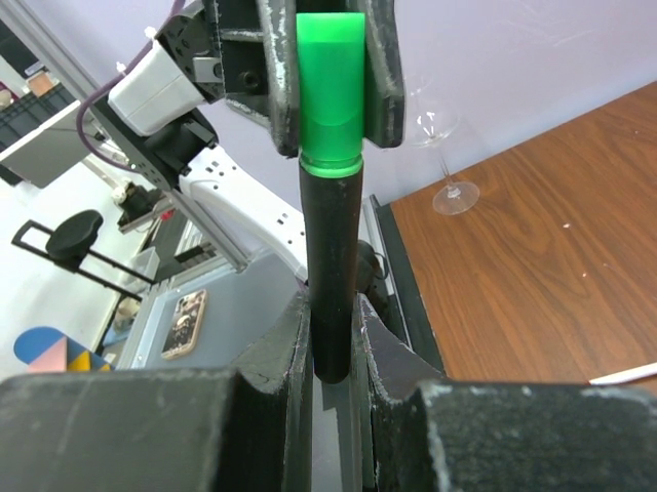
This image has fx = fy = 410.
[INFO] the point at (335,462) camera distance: 46 centimetres
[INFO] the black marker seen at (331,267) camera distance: 11 centimetres
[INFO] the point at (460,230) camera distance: 63 centimetres
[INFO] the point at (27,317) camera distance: 218 centimetres
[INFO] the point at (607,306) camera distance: 44 centimetres
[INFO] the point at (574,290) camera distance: 47 centimetres
